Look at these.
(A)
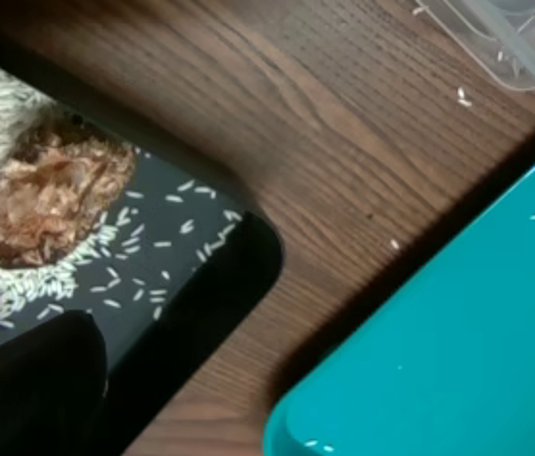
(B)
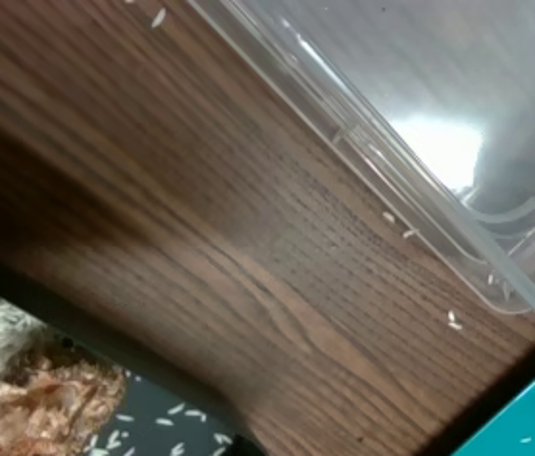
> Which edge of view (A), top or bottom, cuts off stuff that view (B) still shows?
top
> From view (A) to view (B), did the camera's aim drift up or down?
up
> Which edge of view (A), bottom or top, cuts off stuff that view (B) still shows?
top
